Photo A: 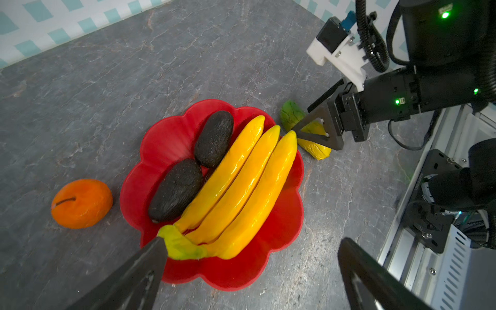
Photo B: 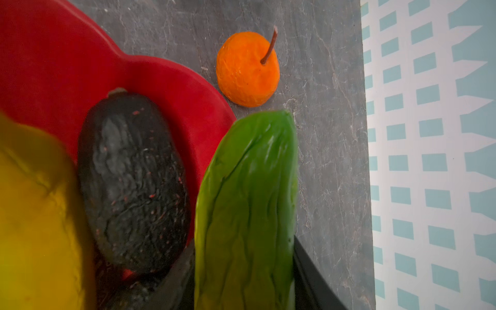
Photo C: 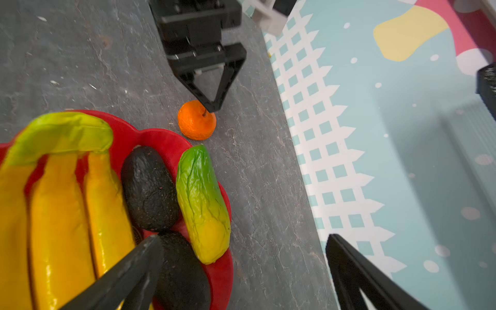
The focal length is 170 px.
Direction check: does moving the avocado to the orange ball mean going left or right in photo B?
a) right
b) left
a)
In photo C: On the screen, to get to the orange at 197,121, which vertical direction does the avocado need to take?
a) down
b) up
b)
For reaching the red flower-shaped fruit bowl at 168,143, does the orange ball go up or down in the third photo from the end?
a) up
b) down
a)
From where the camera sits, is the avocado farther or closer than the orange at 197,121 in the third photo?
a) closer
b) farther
a)
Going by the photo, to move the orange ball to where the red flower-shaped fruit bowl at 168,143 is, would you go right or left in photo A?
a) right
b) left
a)
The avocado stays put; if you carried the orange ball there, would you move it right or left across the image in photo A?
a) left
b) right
b)
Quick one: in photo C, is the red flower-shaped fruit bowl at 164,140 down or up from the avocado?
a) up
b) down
a)
